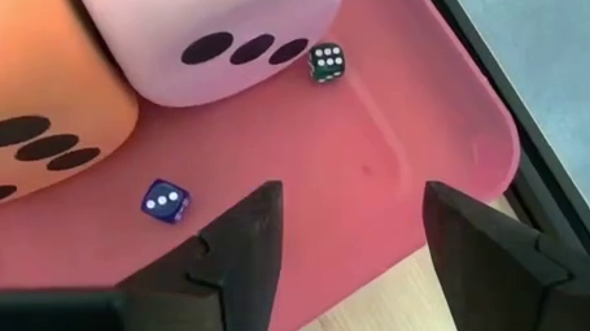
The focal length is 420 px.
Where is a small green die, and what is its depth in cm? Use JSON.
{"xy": [326, 53], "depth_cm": 19.0}
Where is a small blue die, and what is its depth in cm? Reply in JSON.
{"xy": [167, 199], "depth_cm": 16.4}
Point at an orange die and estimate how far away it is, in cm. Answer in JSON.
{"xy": [23, 104], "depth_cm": 11.4}
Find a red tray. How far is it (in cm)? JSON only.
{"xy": [392, 129], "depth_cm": 19.3}
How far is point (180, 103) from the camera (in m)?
0.163
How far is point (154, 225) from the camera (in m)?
0.167
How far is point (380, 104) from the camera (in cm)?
19.5
